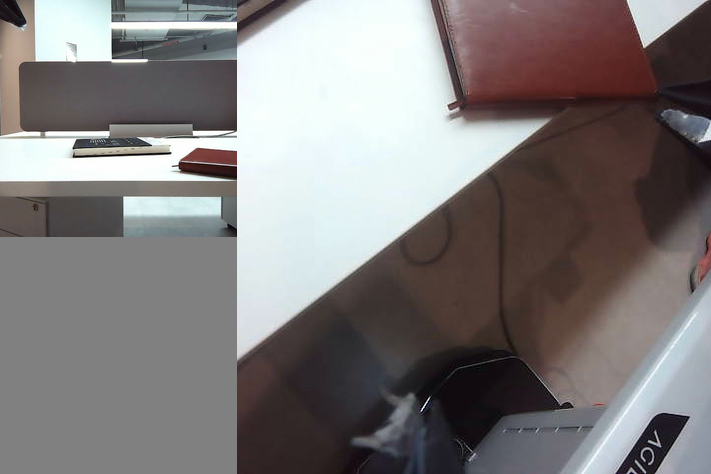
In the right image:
Query: Sideways distance, fingertips to the red book near (546, 50)?
Result: 8.1cm right
Query: How far in front of the end effector tip, along its axis, is the red book near (546, 50)?
Result: approximately 39.1cm
Query: What is the up/down distance the TCP must travel in the tool frame to align with the red book near (546, 50)?
Result: 2.8cm up
